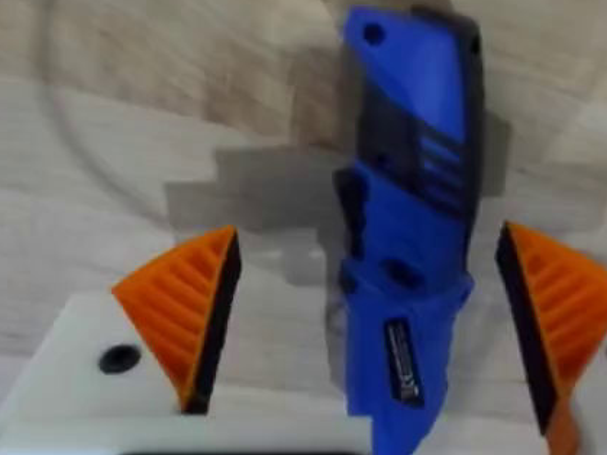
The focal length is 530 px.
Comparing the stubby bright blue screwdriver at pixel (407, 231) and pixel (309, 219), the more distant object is pixel (309, 219).
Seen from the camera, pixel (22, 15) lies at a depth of 18.7 cm.
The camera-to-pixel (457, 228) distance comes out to 18.8 cm.
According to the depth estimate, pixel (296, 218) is 22.7 cm from the camera.
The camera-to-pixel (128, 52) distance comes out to 19.3 cm.
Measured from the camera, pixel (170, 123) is 20.6 cm away.
